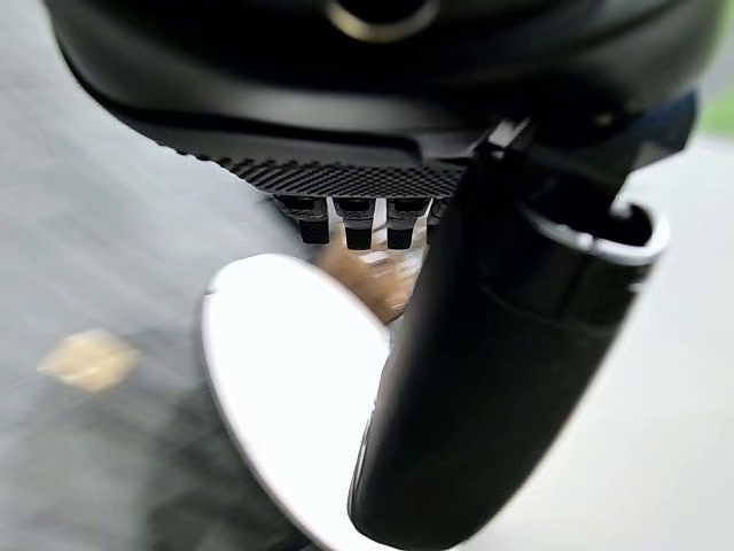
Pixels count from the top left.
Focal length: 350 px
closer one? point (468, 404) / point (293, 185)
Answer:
Point (468, 404)
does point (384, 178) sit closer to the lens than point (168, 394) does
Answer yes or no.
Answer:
Yes
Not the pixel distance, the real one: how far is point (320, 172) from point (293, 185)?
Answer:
14 mm
